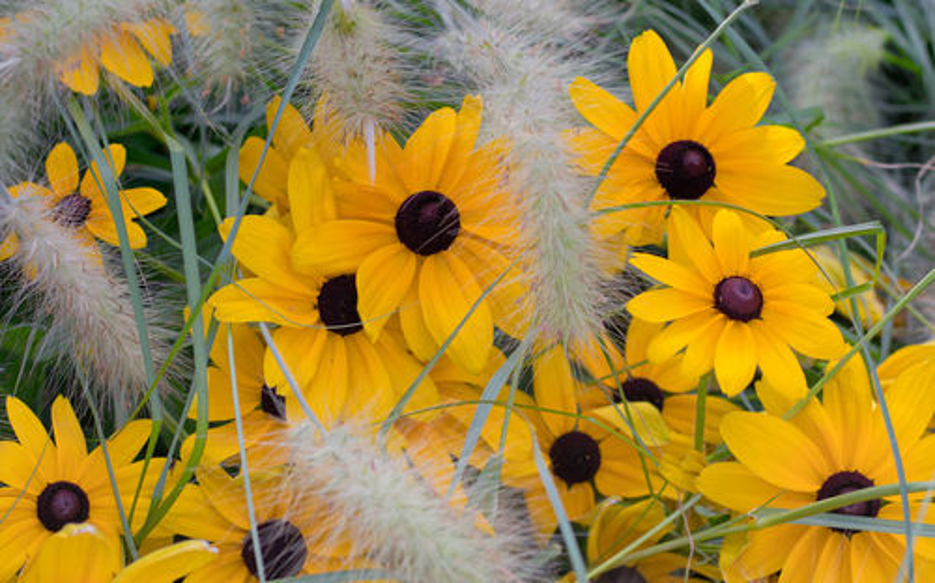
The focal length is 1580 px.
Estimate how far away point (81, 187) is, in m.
0.509
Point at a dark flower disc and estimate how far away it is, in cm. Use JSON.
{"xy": [427, 223], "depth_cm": 47.1}
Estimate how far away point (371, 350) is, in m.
0.468
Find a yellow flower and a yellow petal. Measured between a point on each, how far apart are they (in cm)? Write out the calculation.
Yellow flower: at (315, 314), depth: about 47.2 cm
Yellow petal: at (453, 309), depth: about 46.1 cm
Offset in the image plane: about 4.1 cm
Depth offset = 47.2 - 46.1 = 1.1 cm
Distance = sqrt(offset in the image plane^2 + depth offset^2) = sqrt(4.1^2 + 1.1^2) = 4.2 cm
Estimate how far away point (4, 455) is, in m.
0.458
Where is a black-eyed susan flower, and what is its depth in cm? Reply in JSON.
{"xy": [425, 238], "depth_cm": 47.2}
